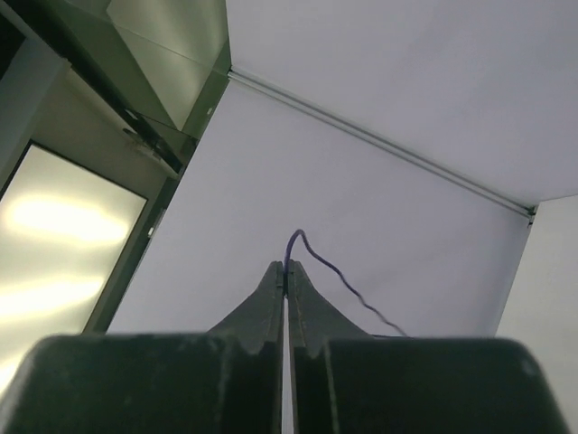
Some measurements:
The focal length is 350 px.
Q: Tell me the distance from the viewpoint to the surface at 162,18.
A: 2208 mm
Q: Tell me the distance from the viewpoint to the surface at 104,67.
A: 2052 mm
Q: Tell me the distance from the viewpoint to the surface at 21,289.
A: 2180 mm
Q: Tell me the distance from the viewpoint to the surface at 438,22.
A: 566 mm
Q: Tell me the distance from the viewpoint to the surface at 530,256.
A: 914 mm
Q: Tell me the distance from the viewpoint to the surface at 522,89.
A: 619 mm
